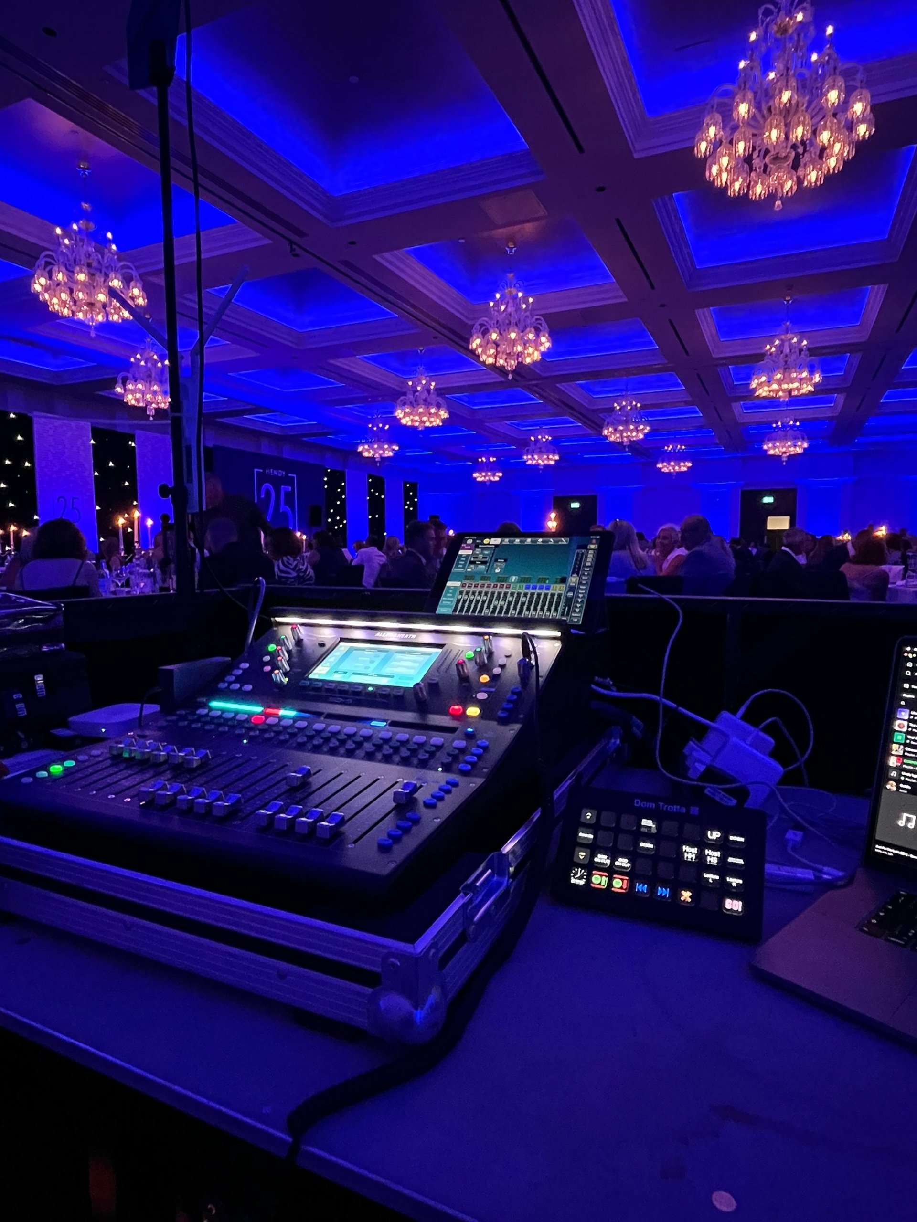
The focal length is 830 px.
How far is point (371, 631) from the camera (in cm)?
202.7
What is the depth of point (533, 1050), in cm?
134.2
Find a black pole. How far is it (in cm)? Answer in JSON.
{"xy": [174, 354], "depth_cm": 194.3}
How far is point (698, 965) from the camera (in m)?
1.478
